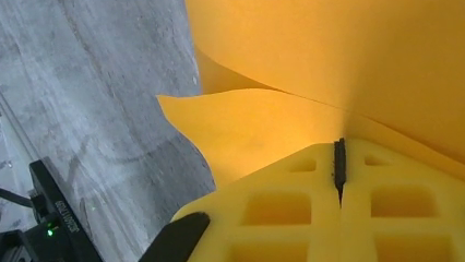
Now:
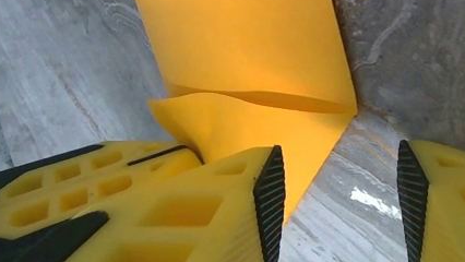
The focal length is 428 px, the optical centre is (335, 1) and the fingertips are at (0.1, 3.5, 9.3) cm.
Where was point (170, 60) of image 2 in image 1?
[215, 34]
